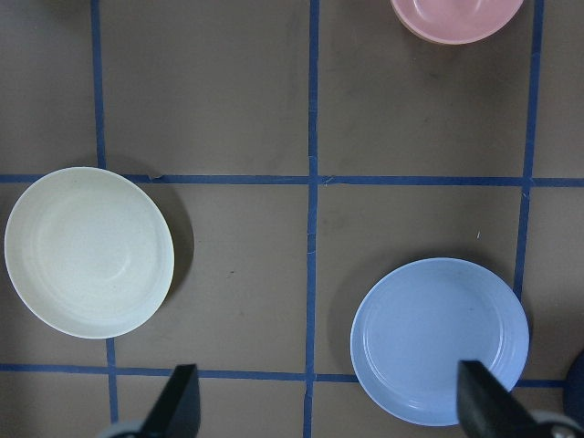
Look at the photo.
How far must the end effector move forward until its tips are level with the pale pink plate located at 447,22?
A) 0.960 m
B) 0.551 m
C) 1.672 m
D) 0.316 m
D
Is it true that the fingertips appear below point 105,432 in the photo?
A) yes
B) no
B
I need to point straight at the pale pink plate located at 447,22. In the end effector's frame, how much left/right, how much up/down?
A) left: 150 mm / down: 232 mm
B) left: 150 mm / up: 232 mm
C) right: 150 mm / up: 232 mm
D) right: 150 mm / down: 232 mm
C
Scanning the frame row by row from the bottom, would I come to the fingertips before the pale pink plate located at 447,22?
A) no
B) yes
B
